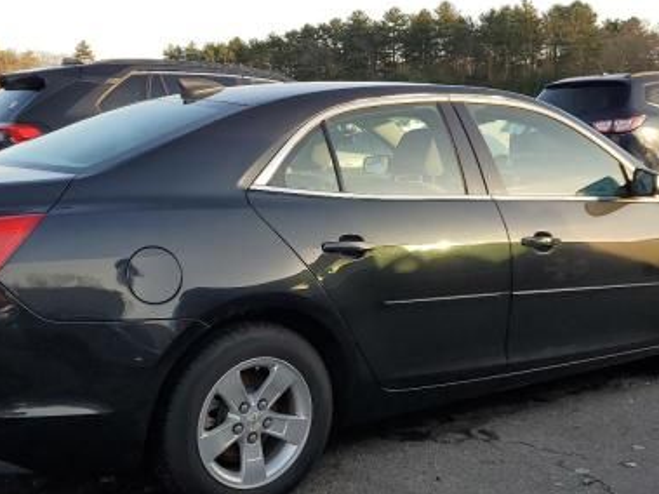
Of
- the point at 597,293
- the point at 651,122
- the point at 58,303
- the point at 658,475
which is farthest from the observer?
the point at 651,122

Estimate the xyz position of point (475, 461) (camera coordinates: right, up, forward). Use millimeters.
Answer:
(619, -910, 3870)

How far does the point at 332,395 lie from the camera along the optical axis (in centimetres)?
363

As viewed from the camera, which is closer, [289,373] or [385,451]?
[289,373]

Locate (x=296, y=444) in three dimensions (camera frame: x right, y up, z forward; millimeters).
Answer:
(-124, -744, 3425)

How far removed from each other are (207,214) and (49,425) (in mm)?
894

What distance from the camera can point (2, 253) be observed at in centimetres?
288

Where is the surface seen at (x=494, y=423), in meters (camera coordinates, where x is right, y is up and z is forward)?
(0.78, -0.84, 4.34)

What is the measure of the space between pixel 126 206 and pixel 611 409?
2.70 m

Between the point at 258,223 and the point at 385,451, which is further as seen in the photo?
the point at 385,451

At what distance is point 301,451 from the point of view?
3437mm

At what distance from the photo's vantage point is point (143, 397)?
3.05 meters

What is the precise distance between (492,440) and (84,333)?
2014mm

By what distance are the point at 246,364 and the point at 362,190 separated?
2.92 ft

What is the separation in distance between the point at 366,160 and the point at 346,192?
203mm

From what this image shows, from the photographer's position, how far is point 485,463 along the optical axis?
385cm

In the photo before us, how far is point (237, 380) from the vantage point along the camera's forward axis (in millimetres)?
3251

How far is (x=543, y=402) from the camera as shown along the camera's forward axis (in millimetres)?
4651

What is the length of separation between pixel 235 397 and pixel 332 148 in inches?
42.7

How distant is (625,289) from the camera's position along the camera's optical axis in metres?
4.53

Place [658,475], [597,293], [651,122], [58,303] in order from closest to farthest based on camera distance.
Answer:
[58,303]
[658,475]
[597,293]
[651,122]

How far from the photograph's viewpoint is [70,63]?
8661 mm
